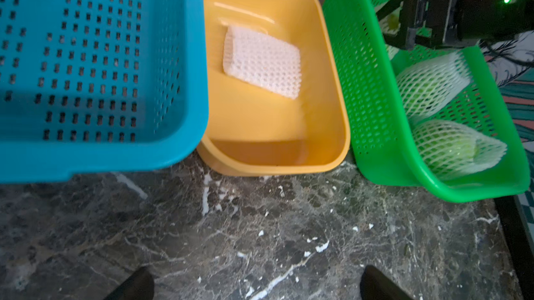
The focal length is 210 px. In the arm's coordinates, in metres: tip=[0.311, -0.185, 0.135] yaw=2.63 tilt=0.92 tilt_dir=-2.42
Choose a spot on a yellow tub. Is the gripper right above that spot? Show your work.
Yellow tub: pixel (270, 134)
Spot straight below the gripper: (203, 261)
Offset right in the image: about 0.066 m
Offset up in the image: about 0.131 m
Image right, in the arm's axes = (cos(yaw), sin(yaw)) = (cos(2.63), sin(2.63)) = (-0.872, 0.490)
Image up, in the arm's axes = (-sin(yaw), cos(yaw)) = (-0.490, -0.872)
Move = offset right * image right + offset up * image up = 0.066 * (-0.872, 0.490) + 0.131 * (-0.490, -0.872) = (-0.122, -0.082) m
Goal = tip + move = (0.311, -0.185) + (-0.122, -0.082) = (0.189, -0.267) m
Distance to move = sqrt((-0.122)^2 + (-0.082)^2) = 0.147 m
Lined up (within 0.02 m)? 0.147 >= 0.02, so no
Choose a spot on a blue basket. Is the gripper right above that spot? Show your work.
Blue basket: pixel (81, 86)
Spot straight below the gripper: (203, 261)
Offset right in the image: about -0.127 m
Offset up in the image: about 0.142 m
Image right, in the arm's axes = (cos(yaw), sin(yaw)) = (cos(2.63), sin(2.63)) = (-0.872, 0.490)
Image up, in the arm's axes = (-sin(yaw), cos(yaw)) = (-0.490, -0.872)
Move = offset right * image right + offset up * image up = -0.127 * (-0.872, 0.490) + 0.142 * (-0.490, -0.872) = (0.041, -0.186) m
Goal = tip + move = (0.311, -0.185) + (0.041, -0.186) = (0.352, -0.371) m
Distance to move = sqrt(0.041^2 + (-0.186)^2) = 0.190 m
Lined up (within 0.02 m)? 0.190 >= 0.02, so no
